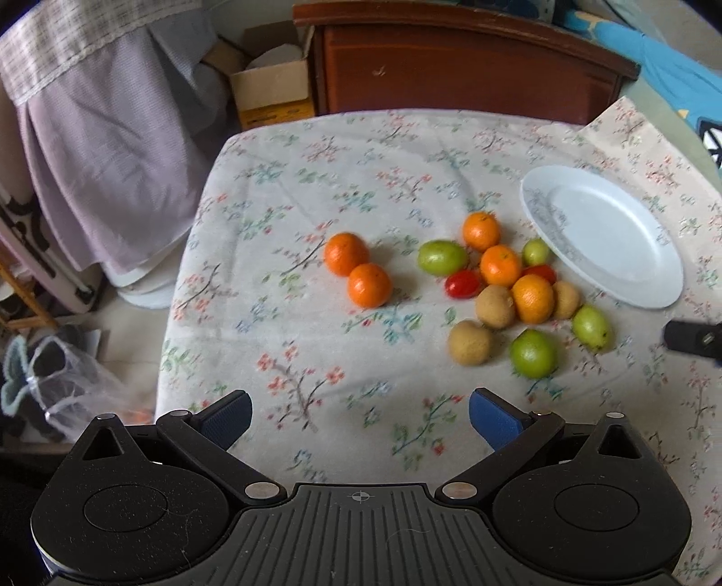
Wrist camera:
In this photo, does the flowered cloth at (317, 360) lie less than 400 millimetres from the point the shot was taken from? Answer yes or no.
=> yes
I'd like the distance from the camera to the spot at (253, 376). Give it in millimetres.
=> 200 millimetres
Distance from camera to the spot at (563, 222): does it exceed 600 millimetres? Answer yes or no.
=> no
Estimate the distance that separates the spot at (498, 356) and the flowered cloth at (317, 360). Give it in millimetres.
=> 117 millimetres
